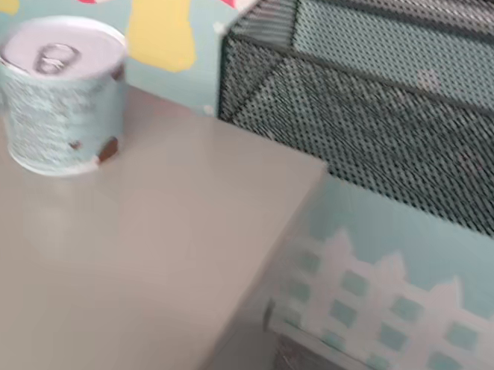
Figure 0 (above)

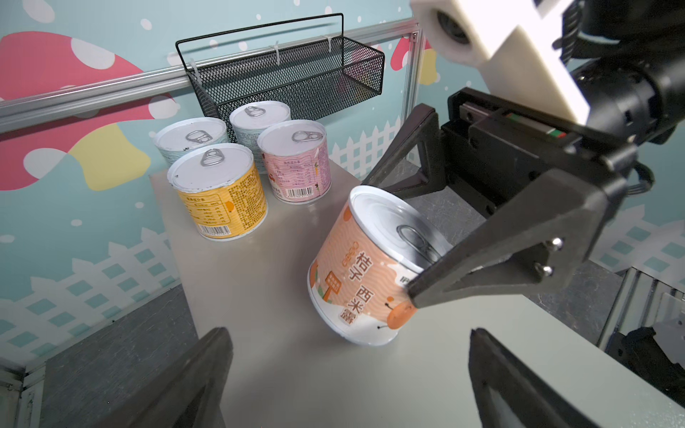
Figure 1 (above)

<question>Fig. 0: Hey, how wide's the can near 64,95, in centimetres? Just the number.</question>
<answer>7</answer>
